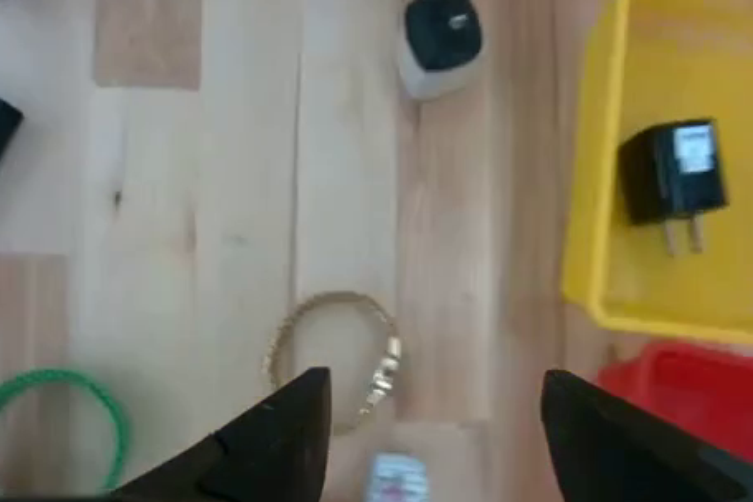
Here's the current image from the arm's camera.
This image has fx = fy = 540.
**Question:** What does the arm have to do, in the gripper's frame, to bring its fingertips to the white label seen at (692, 137)? Round it.
**Answer:** 11 centimeters right / 4 centimeters up / 13 centimeters forward

